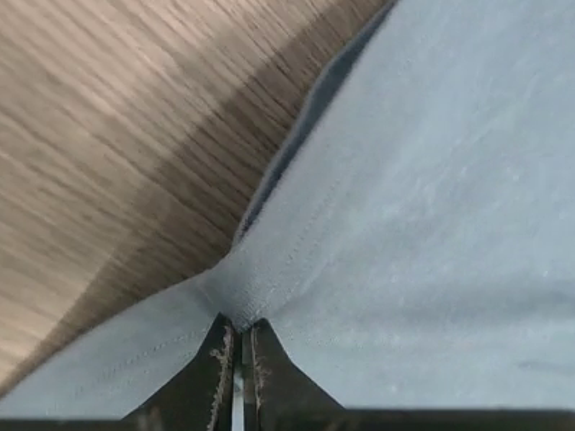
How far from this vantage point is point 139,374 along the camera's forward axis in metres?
0.171

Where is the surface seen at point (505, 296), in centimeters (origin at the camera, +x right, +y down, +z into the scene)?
(9.1, 3.4, 23.9)

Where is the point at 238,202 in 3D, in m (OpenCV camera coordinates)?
(-0.015, -0.004, 0.177)

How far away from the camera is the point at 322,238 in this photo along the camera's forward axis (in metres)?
0.193

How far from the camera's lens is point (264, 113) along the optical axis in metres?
0.174

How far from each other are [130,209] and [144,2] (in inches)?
2.19

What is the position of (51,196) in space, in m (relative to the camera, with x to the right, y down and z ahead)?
(-0.064, -0.005, 0.150)

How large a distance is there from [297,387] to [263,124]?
97mm

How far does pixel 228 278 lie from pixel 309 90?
0.210 ft

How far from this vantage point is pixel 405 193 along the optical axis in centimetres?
20.5

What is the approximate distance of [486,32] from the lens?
20.5cm

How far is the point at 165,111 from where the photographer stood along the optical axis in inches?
6.27

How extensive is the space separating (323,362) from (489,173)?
95 millimetres

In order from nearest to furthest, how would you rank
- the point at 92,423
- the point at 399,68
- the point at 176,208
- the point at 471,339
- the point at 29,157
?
the point at 92,423
the point at 29,157
the point at 176,208
the point at 399,68
the point at 471,339

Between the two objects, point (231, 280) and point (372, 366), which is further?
point (372, 366)

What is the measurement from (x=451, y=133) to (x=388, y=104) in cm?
3.0

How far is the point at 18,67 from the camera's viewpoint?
0.139 meters

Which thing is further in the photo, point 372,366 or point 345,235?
point 372,366

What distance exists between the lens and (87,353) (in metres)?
0.164

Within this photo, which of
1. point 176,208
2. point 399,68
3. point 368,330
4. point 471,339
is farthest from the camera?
point 471,339

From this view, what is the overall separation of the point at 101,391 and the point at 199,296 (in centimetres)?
4.2

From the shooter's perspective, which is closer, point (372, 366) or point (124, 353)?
point (124, 353)

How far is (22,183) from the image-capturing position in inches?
5.76
